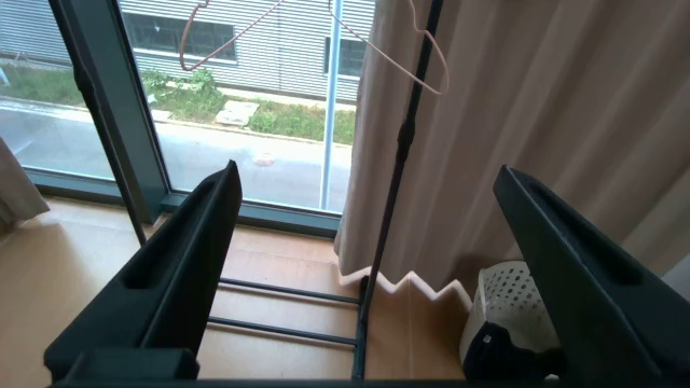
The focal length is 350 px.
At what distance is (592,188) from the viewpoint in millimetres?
952

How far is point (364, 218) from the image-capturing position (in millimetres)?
1174

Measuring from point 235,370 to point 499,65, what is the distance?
109.3 cm

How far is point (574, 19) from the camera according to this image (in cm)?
70.2

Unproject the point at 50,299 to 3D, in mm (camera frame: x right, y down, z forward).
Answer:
(-964, 349, 1127)

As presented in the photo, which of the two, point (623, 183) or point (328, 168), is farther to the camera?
point (328, 168)

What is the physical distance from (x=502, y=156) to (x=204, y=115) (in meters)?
1.049

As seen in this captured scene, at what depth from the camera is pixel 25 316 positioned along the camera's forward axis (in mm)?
1081

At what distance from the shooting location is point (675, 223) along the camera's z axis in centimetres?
95.3

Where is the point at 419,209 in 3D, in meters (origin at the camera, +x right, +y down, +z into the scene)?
(0.246, 0.052, 1.120)

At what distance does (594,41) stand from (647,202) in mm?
513

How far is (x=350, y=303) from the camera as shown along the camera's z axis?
1.220 meters

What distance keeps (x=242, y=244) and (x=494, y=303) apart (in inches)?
37.48

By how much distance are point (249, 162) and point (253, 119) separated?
0.688ft

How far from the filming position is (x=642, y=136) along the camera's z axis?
2.771ft

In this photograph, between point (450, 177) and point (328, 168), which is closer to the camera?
point (450, 177)

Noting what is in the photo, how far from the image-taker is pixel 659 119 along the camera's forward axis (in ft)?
2.666

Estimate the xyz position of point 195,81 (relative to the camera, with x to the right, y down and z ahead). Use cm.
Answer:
(-52.2, -39.7, 122.5)

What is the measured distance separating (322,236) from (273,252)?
0.212m

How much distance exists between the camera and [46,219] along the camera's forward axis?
134.2 cm
